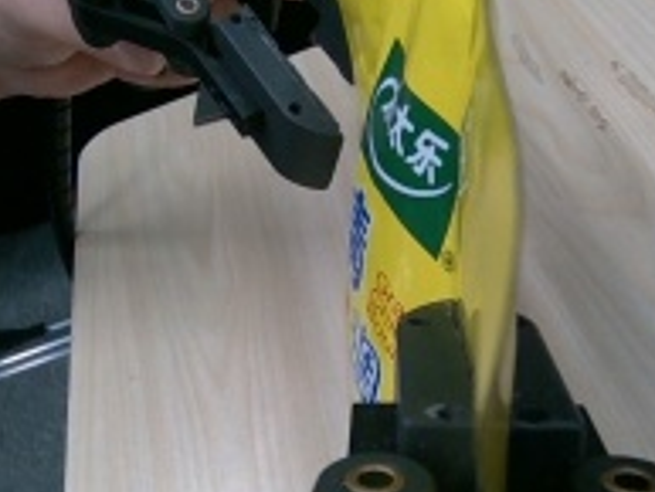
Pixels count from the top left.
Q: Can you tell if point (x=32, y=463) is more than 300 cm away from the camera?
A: nope
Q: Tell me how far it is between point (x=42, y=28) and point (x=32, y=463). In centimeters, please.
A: 108.7 cm
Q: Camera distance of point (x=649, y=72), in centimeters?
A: 34.7 cm
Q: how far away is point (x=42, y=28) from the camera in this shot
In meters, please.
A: 0.254 m
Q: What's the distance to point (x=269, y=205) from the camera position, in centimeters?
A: 36.9 cm
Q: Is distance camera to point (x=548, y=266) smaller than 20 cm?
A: nope
